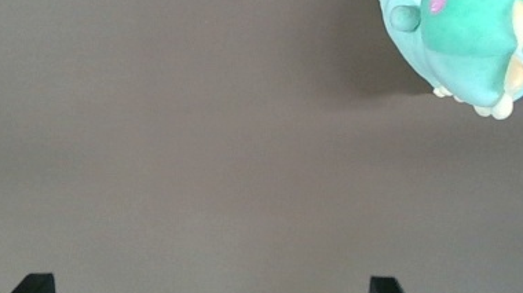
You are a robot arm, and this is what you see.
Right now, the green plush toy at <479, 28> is 11.8 in from the gripper tips.
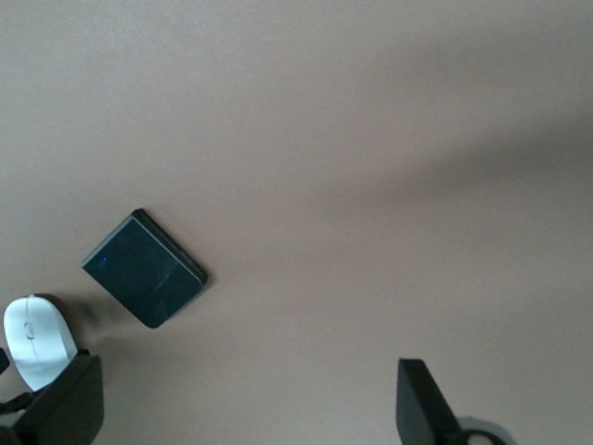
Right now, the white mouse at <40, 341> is 14.1 in from the gripper tips.
